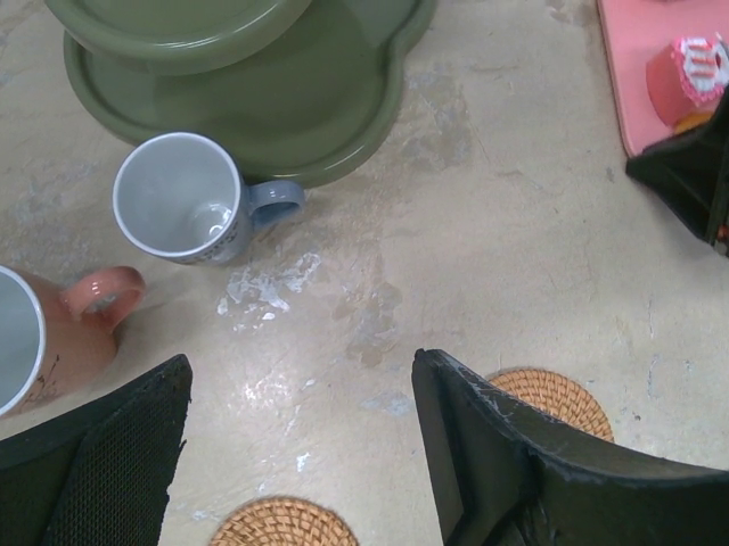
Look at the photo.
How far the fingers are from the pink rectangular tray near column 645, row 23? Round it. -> Approx. 0.37 meters
